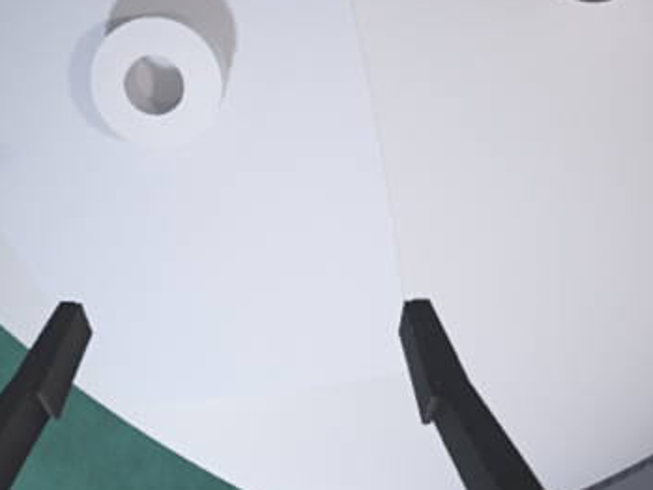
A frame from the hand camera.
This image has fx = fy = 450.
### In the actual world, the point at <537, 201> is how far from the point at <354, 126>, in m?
Approximately 0.135 m

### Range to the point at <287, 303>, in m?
Approximately 0.317 m

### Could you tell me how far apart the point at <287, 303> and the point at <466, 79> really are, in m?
Approximately 0.191 m

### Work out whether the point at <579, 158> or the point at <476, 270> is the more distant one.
The point at <476, 270>

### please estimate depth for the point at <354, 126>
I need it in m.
Approximately 0.240 m

